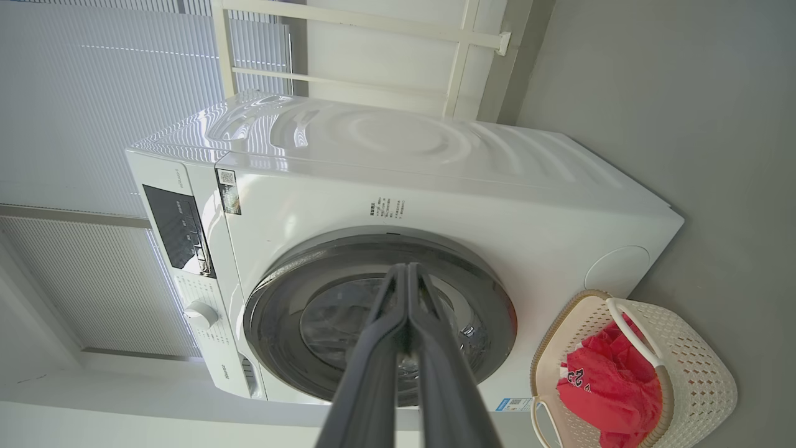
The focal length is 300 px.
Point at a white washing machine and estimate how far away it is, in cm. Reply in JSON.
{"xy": [305, 191], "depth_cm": 42.1}
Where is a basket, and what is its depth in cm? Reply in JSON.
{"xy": [698, 383], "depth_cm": 35.8}
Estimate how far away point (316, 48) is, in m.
1.078
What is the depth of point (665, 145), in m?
0.551
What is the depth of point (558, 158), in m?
0.608
